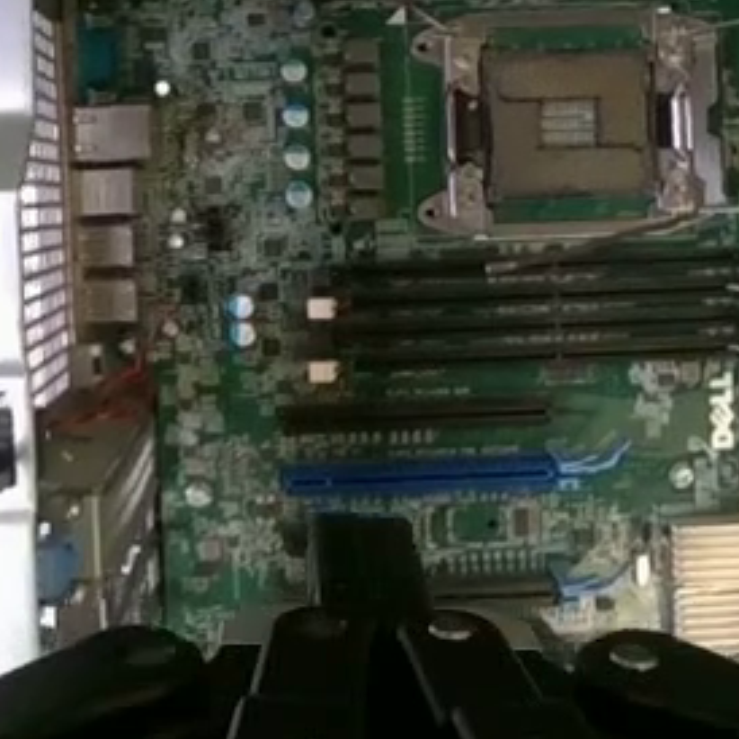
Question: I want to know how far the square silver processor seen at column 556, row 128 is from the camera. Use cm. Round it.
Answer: 36 centimeters

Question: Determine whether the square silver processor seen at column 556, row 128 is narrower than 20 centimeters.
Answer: yes

